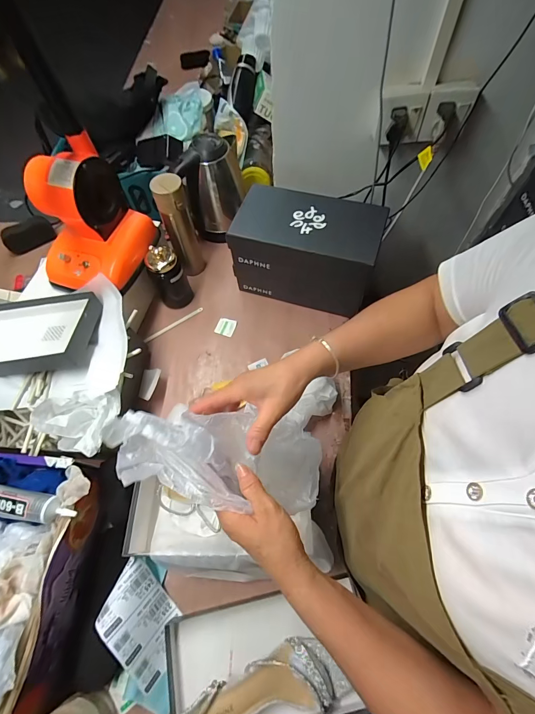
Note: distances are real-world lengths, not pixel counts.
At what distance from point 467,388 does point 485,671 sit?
181mm

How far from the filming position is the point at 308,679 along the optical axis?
449 millimetres

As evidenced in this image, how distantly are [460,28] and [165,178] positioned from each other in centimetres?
57.0

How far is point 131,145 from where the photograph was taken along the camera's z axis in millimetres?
844

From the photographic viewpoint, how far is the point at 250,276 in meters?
0.76

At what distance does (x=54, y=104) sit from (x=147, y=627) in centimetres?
84.1

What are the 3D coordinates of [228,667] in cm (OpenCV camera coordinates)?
(-5.8, 47.2, 48.4)

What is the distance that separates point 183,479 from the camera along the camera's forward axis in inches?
13.14

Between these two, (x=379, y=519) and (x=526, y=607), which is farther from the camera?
(x=379, y=519)

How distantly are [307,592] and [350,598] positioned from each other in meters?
0.05

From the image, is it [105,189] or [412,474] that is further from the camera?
[105,189]

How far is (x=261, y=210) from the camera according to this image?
67.5 cm

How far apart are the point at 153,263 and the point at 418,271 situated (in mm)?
707

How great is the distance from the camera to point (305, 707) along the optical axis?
0.46 meters

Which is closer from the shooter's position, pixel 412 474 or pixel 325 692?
pixel 412 474

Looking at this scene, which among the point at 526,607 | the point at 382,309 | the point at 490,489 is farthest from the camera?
the point at 382,309

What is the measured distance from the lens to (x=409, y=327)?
40.2 centimetres

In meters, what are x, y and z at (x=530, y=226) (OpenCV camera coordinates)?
(0.208, -0.103, 0.262)

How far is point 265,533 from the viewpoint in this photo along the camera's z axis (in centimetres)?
30.6

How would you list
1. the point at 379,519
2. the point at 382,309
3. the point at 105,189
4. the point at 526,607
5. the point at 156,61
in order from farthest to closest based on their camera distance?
the point at 156,61
the point at 105,189
the point at 382,309
the point at 379,519
the point at 526,607

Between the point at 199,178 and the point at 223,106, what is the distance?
0.923 feet

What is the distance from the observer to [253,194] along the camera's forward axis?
688 millimetres

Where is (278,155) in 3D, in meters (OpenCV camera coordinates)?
(0.026, -0.454, 0.754)
